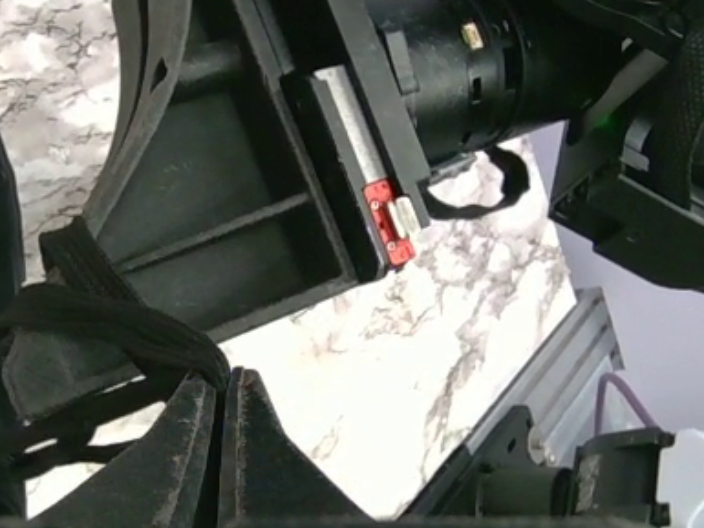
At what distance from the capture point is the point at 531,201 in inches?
28.78

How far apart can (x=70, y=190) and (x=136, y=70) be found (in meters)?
0.154

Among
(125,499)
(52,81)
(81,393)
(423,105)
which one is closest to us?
(125,499)

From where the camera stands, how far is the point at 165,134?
18.5cm

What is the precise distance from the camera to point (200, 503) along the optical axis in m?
0.089

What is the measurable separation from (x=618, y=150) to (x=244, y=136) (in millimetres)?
112

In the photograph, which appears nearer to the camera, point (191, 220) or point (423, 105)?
point (191, 220)

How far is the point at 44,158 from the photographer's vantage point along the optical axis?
13.01 inches

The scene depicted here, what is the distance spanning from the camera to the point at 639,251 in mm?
254

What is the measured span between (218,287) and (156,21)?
0.067 meters

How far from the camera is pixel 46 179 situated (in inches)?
13.00

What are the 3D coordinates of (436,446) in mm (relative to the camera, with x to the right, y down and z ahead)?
(56, 125, 549)

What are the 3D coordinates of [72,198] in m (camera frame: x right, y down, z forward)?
(-0.124, -0.029, 0.339)

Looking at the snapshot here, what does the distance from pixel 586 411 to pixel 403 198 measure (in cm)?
61.7

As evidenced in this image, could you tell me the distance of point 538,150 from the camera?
2.506ft

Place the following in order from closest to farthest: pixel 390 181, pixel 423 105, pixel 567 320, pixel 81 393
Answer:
pixel 81 393
pixel 390 181
pixel 423 105
pixel 567 320

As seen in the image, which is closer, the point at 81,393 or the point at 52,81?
the point at 81,393

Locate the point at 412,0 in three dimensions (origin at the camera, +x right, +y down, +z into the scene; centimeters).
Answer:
(1.5, -7.0, 21.5)

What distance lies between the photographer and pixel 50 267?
172 millimetres

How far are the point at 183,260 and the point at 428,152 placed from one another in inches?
3.08

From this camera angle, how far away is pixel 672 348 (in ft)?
2.619

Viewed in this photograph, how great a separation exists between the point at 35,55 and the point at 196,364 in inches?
9.07
